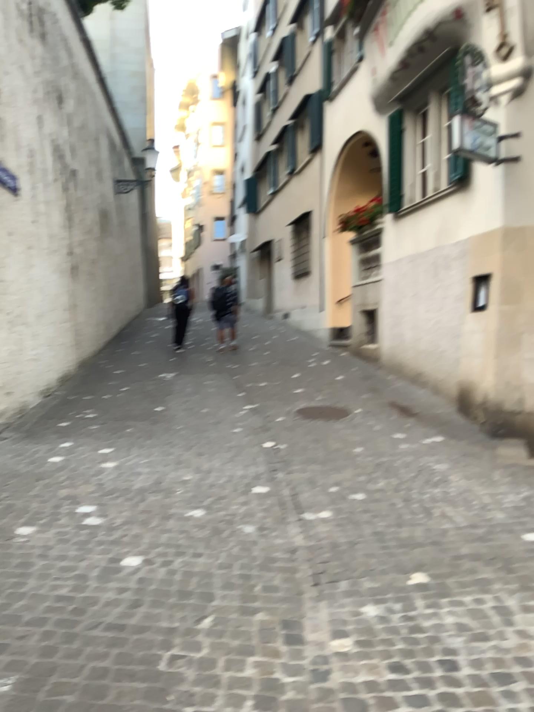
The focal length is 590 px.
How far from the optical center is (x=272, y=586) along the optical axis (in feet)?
9.71

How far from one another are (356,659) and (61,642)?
3.88 ft

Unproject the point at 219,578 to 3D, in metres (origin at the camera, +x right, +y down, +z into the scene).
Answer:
(-0.24, 1.18, 3.03)

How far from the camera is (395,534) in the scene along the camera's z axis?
3697mm

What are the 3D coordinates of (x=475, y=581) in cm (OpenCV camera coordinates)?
(108, 120, 302)

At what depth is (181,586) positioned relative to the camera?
114 inches

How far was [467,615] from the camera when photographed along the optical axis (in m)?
2.68

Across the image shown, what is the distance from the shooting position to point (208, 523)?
385 centimetres

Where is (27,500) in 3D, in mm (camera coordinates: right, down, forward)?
(-1619, 1037, 4004)

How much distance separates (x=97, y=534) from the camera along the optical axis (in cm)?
351

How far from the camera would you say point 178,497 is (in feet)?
14.2

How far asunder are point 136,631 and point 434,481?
3.06m

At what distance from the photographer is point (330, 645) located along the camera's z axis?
96.1 inches

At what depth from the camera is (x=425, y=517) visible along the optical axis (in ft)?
13.1
